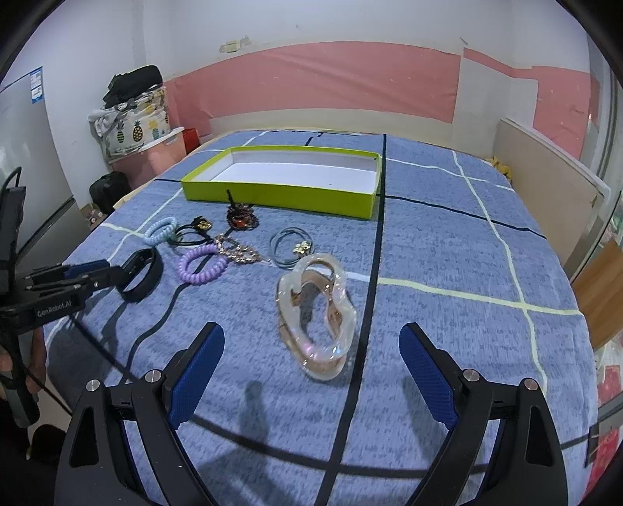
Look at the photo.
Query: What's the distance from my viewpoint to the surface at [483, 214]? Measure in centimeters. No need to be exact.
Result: about 29cm
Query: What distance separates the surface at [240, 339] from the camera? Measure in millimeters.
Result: about 166mm
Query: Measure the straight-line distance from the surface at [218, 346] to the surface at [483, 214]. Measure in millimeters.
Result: about 369mm
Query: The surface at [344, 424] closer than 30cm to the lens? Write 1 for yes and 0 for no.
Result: 1
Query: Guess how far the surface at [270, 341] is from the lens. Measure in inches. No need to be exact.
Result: about 7in
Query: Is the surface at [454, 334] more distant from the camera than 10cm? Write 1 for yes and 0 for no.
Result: 1
